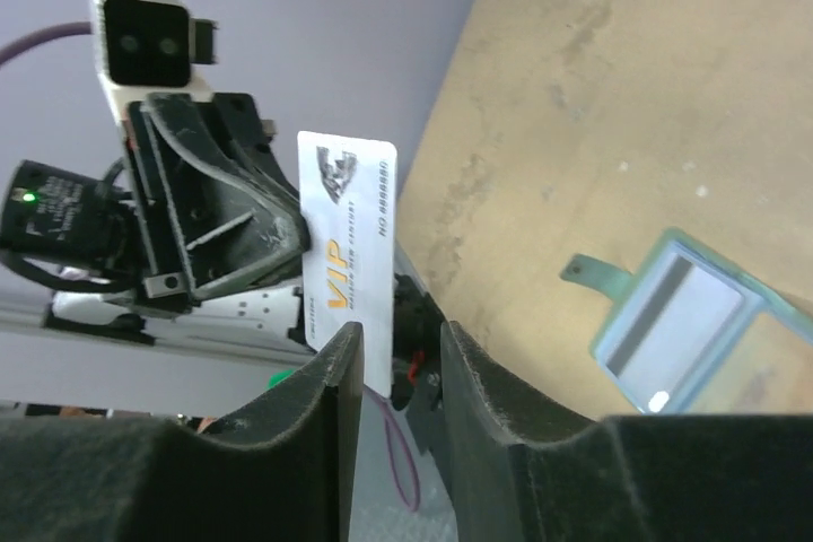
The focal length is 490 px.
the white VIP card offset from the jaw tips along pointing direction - 1.9 in.
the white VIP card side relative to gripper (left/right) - Left.
